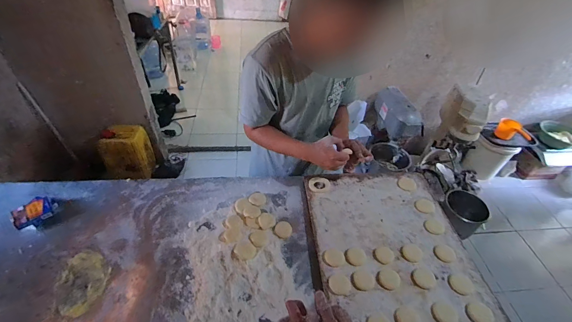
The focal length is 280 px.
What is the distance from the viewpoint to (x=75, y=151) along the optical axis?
1.86m

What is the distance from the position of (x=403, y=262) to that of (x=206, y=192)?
23.97 inches

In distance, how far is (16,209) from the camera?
73.4cm

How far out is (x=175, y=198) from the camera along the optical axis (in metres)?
0.86

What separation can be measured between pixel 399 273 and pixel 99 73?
1937mm

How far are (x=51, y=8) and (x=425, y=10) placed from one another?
206.6cm

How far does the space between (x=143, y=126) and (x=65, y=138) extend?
0.49m

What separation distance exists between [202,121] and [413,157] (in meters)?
1.76

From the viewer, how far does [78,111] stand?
1787 millimetres

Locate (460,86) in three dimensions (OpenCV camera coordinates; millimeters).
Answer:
(1103, -472, 1770)

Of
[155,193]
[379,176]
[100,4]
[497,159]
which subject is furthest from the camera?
[497,159]

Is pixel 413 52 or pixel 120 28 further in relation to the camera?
pixel 413 52

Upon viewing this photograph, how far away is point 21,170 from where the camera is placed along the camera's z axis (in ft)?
5.11

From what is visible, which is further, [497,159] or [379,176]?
[497,159]

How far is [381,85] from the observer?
190.9 cm

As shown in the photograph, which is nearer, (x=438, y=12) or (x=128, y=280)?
(x=128, y=280)

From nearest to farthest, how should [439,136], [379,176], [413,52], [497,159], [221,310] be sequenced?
1. [221,310]
2. [379,176]
3. [413,52]
4. [439,136]
5. [497,159]

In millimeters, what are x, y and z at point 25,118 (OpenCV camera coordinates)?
(-1490, -243, 1602)

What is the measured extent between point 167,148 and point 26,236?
56.02 inches

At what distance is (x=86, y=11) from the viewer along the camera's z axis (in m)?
1.53

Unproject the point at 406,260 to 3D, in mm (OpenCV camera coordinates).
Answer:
(325, 268, 755)

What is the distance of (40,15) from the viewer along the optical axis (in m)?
1.49

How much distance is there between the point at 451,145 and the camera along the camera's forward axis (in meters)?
2.04
